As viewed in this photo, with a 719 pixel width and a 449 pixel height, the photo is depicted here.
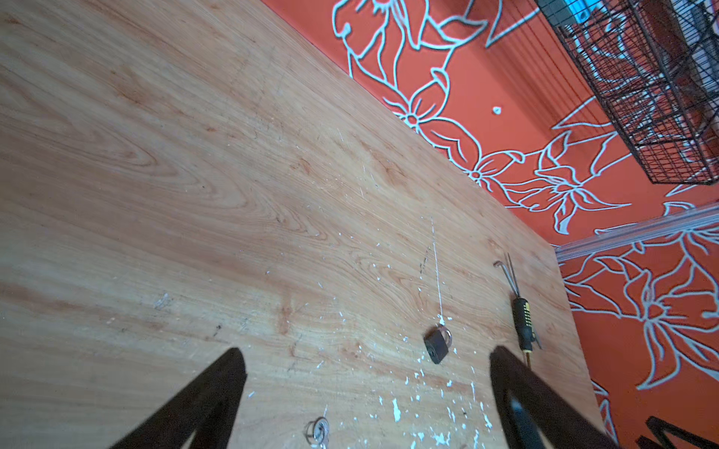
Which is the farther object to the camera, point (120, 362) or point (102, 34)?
point (102, 34)

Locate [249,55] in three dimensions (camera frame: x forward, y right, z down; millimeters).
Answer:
(360, -165, -214)

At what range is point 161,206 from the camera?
231 mm

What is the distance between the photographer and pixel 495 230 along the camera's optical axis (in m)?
0.62

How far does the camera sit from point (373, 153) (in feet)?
1.46

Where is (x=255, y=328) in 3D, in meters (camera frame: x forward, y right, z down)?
(0.239, -0.104, 0.100)

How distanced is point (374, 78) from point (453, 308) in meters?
0.44

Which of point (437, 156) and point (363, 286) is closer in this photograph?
point (363, 286)

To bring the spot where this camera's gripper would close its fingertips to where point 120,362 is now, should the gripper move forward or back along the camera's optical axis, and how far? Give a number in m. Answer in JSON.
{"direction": "forward", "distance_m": 0.088}

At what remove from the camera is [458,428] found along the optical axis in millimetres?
333

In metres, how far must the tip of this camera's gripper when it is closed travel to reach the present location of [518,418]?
0.05

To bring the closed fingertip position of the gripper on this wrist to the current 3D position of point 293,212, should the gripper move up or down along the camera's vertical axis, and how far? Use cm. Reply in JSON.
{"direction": "up", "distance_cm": 5.5}

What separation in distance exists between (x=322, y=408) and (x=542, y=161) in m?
0.66

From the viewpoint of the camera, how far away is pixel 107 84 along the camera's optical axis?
24.1 cm

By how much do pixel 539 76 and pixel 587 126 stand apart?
0.17 m

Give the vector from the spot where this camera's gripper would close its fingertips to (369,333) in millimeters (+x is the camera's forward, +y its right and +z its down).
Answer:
(214, 5, 83)

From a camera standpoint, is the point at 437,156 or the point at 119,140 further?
the point at 437,156

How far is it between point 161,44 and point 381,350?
423 millimetres

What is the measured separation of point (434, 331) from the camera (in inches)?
14.37

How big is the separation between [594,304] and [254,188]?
3.136 feet

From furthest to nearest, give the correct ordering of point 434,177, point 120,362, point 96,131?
point 434,177
point 96,131
point 120,362

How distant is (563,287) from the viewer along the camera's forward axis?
2.420ft

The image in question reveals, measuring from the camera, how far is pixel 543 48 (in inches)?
17.14

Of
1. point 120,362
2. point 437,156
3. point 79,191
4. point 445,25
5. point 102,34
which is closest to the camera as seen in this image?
point 120,362

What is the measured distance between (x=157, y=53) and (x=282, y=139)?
0.503ft

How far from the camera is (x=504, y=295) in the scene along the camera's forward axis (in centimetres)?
52.8

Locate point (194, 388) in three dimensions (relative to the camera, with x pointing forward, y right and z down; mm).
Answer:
(71, -48, 46)
